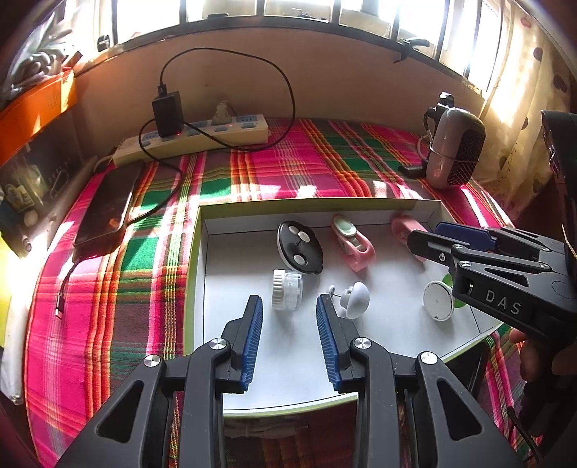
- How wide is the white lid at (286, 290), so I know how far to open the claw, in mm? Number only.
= 18
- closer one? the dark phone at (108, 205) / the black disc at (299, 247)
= black disc
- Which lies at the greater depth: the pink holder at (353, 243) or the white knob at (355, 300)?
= pink holder
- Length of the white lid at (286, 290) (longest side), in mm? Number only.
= 26
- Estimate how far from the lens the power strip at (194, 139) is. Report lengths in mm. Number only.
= 278
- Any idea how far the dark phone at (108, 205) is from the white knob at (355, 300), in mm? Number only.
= 275
